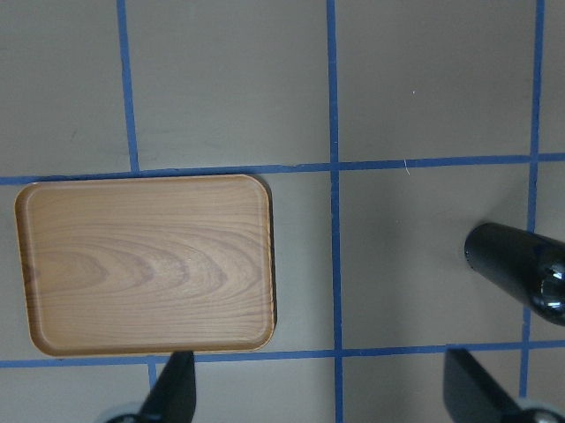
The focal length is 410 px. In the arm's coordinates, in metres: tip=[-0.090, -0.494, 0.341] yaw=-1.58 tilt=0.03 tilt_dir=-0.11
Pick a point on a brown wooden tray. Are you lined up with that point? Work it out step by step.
Brown wooden tray: pixel (154, 264)
Going straight down, the gripper lands at: (296, 236)
Error right in the picture ≈ -0.178 m
Error up in the picture ≈ -0.032 m
Picture right, in the arm's axes = (cos(yaw), sin(yaw)) = (cos(-1.58), sin(-1.58)) = (-0.009, -1.000)
Picture up, in the arm's axes = (-sin(yaw), cos(yaw)) = (1.000, -0.009)
Move = error right × picture right + error up × picture up = -0.178 × (-0.009, -1.000) + (-0.032) × (1.000, -0.009) = (-0.030, 0.178) m
Goal = tip + move = (-0.090, -0.494) + (-0.030, 0.178) = (-0.120, -0.316) m
Distance to move = √((-0.030)² + 0.178²) = 0.181 m
Lined up (within 0.02 m)? 0.181 ≥ 0.02, so no
